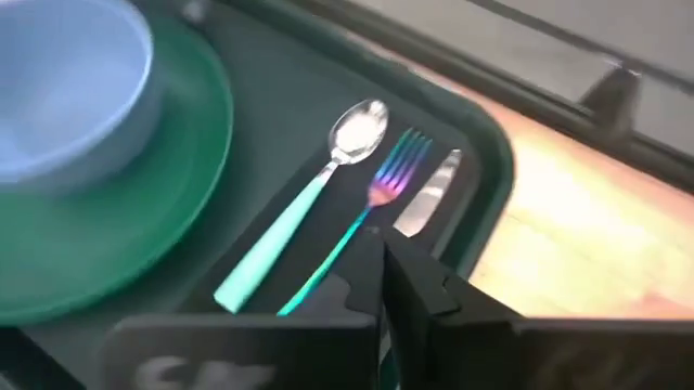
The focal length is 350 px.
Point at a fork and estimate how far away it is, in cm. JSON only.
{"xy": [388, 182], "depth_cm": 29.7}
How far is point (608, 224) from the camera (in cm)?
28.9
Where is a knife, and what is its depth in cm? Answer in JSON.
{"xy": [415, 216], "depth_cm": 28.4}
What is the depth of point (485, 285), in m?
0.265
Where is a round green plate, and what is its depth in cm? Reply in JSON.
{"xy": [82, 242], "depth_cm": 25.9}
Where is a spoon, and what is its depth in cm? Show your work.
Pixel: (358, 131)
Endpoints: (216, 300), (382, 103)
Size in the image = √((382 - 216)² + (300 - 103)²) = 258 px
True size ≈ 22.2 cm
Depth = focal length · true size / size in the image = 350 · 22.2 / 258 = 30.1 cm
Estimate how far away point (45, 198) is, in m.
0.271
